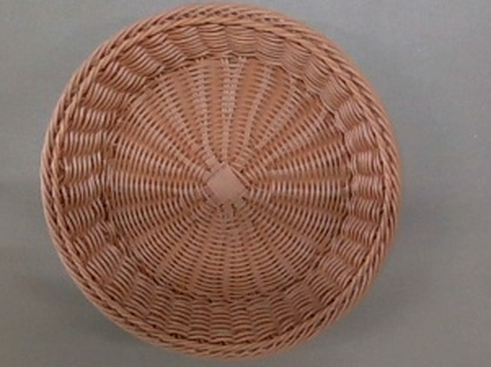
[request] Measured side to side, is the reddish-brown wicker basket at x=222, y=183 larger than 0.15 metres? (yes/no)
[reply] yes
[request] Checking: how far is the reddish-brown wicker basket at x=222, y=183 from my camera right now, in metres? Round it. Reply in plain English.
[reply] Depth: 0.56 metres.
